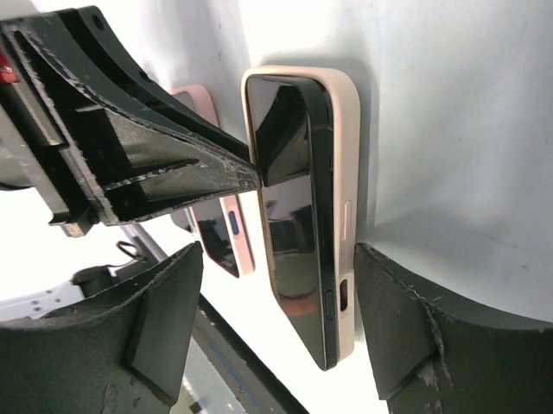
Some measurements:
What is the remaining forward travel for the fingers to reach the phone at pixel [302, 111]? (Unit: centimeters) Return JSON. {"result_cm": 2.5}
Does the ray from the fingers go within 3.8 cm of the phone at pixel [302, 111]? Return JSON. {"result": false}
